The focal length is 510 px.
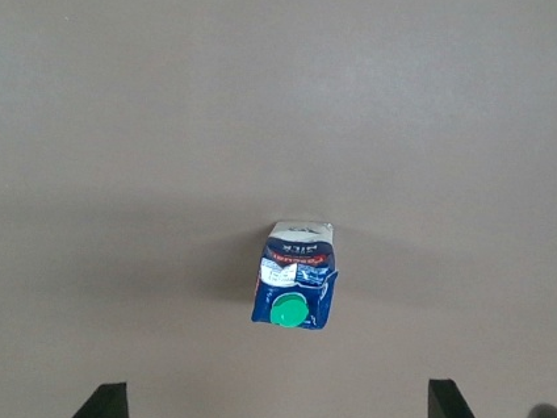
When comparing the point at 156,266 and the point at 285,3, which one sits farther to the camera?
the point at 156,266

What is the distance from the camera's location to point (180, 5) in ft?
2.051

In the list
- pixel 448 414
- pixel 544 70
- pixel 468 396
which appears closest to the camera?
pixel 448 414

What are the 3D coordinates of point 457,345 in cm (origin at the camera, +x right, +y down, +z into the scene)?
(24.2, 18.3, 67.1)

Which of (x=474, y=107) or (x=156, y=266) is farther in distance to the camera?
(x=156, y=266)

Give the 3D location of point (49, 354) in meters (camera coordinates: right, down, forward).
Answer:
(-0.306, 0.194, 0.700)

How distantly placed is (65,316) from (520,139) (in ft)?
2.091

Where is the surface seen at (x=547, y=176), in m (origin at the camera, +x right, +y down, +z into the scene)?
(0.347, -0.042, 0.633)

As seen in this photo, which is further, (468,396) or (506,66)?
(468,396)

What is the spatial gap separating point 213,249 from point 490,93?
0.405 meters

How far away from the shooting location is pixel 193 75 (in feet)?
2.089

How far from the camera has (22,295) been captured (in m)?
0.689

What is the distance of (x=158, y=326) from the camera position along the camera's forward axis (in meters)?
0.687

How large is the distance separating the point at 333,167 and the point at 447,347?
289 millimetres

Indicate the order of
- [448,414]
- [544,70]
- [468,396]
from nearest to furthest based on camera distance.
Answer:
[448,414], [544,70], [468,396]

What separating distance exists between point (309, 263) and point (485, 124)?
0.320 m

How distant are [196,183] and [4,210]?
0.821 ft

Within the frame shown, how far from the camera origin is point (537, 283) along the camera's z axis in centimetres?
65.4

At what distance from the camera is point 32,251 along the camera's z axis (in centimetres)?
68.0

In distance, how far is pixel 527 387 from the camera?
67.6cm

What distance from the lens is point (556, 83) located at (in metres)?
0.615

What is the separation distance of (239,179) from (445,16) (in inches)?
12.87

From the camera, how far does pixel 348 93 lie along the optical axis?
24.83 inches
